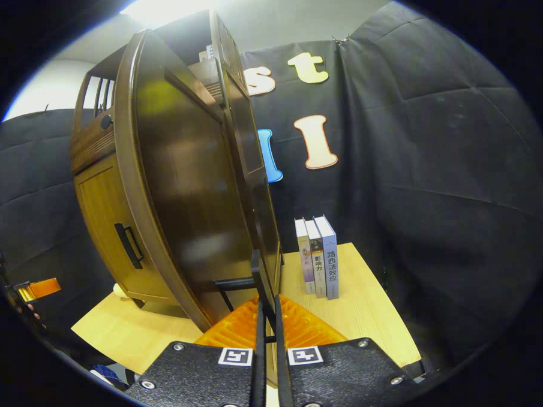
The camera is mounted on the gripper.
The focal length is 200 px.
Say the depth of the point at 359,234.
Depth: 903 mm.

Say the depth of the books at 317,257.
Depth: 464 mm.

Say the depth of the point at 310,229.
Depth: 515 mm.

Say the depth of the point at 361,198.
Depth: 871 mm.

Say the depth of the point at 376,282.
Depth: 496 mm.

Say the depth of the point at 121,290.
Depth: 529 mm.

